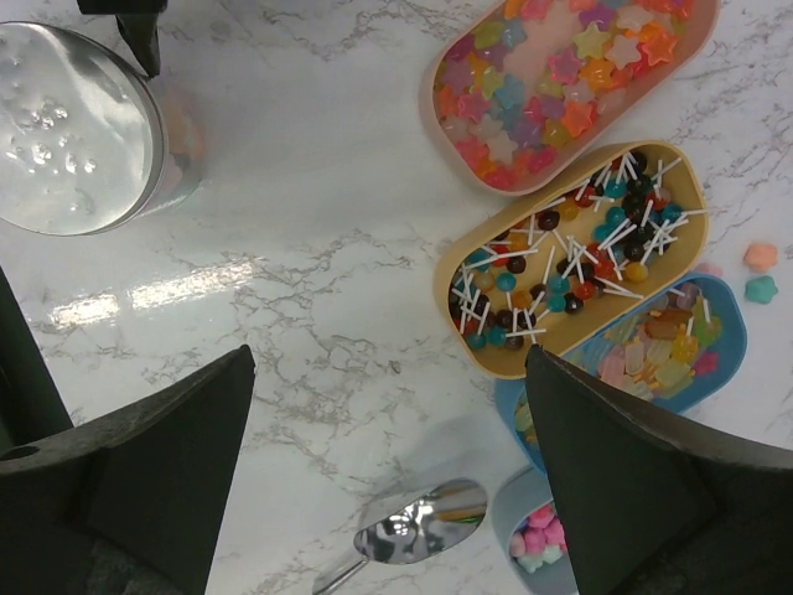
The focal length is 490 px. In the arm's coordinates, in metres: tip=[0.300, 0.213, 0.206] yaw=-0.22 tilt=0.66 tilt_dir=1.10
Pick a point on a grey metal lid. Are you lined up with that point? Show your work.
Grey metal lid: at (81, 129)
Spot straight below the gripper: (336, 265)
Offset right in the image ≈ -0.110 m
Offset up in the image ≈ 0.077 m
Image right, in the arm's axes = (cos(yaw), sin(yaw)) = (cos(-0.22), sin(-0.22)) = (0.976, -0.218)
Image up, in the arm's axes = (-sin(yaw), cos(yaw)) = (0.218, 0.976)
Move = offset right × image right + offset up × image up = -0.110 × (0.976, -0.218) + 0.077 × (0.218, 0.976) = (-0.091, 0.099) m
Goal = tip + move = (0.300, 0.213) + (-0.091, 0.099) = (0.209, 0.312) m
Length of the move = √((-0.091)² + 0.099²) = 0.134 m
Lined up (within 0.02 m)? 0.134 ≥ 0.02, so no
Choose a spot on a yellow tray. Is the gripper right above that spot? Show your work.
Yellow tray: at (568, 329)
Spot straight below the gripper: (336, 265)
Offset right in the image ≈ 0.163 m
Offset up in the image ≈ -0.048 m
Image right, in the arm's axes = (cos(yaw), sin(yaw)) = (cos(-0.22), sin(-0.22)) = (0.976, -0.218)
Image up, in the arm's axes = (-sin(yaw), cos(yaw)) = (0.218, 0.976)
Move = offset right × image right + offset up × image up = 0.163 × (0.976, -0.218) + (-0.048) × (0.218, 0.976) = (0.149, -0.082) m
Goal = tip + move = (0.300, 0.213) + (0.149, -0.082) = (0.449, 0.131) m
Length of the move = √(0.149² + (-0.082)²) = 0.170 m
Lined up (within 0.02 m)? 0.170 ≥ 0.02, so no
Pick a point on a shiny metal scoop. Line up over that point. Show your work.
Shiny metal scoop: at (444, 515)
Spot straight below the gripper: (336, 265)
Offset right in the image ≈ 0.066 m
Offset up in the image ≈ -0.170 m
Image right, in the arm's axes = (cos(yaw), sin(yaw)) = (cos(-0.22), sin(-0.22)) = (0.976, -0.218)
Image up, in the arm's axes = (-sin(yaw), cos(yaw)) = (0.218, 0.976)
Move = offset right × image right + offset up × image up = 0.066 × (0.976, -0.218) + (-0.170) × (0.218, 0.976) = (0.027, -0.180) m
Goal = tip + move = (0.300, 0.213) + (0.027, -0.180) = (0.327, 0.033) m
Length of the move = √(0.027² + (-0.180)²) = 0.182 m
Already lined up (within 0.02 m)? 0.182 ≥ 0.02, so no
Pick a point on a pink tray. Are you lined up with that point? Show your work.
Pink tray: at (700, 24)
Spot straight below the gripper: (336, 265)
Offset right in the image ≈ 0.224 m
Offset up in the image ≈ 0.152 m
Image right, in the arm's axes = (cos(yaw), sin(yaw)) = (cos(-0.22), sin(-0.22)) = (0.976, -0.218)
Image up, in the arm's axes = (-sin(yaw), cos(yaw)) = (0.218, 0.976)
Move = offset right × image right + offset up × image up = 0.224 × (0.976, -0.218) + 0.152 × (0.218, 0.976) = (0.252, 0.100) m
Goal = tip + move = (0.300, 0.213) + (0.252, 0.100) = (0.552, 0.313) m
Length of the move = √(0.252² + 0.100²) = 0.271 m
Lined up (within 0.02 m)? 0.271 ≥ 0.02, so no
